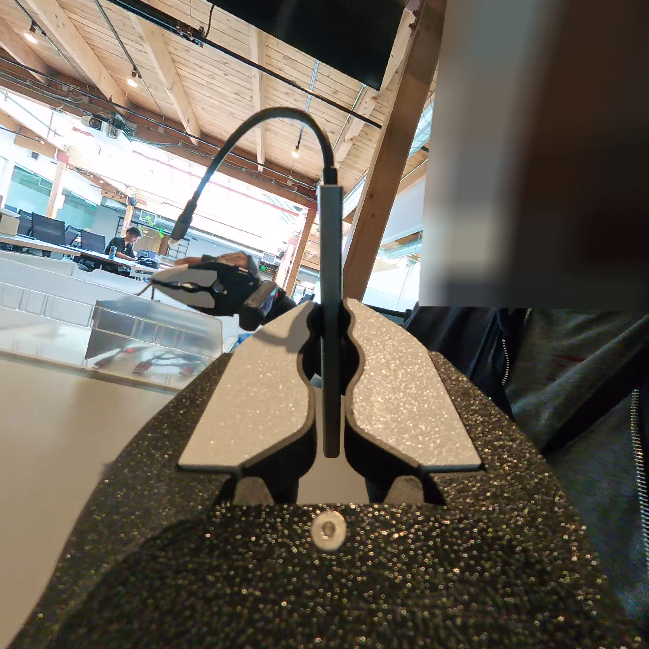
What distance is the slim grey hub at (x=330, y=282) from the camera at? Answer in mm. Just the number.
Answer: 114
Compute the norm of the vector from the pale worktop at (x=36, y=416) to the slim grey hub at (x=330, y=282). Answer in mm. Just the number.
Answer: 285
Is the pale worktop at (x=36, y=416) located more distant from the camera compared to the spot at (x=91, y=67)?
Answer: no
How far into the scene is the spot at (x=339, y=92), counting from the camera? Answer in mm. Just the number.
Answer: 3627
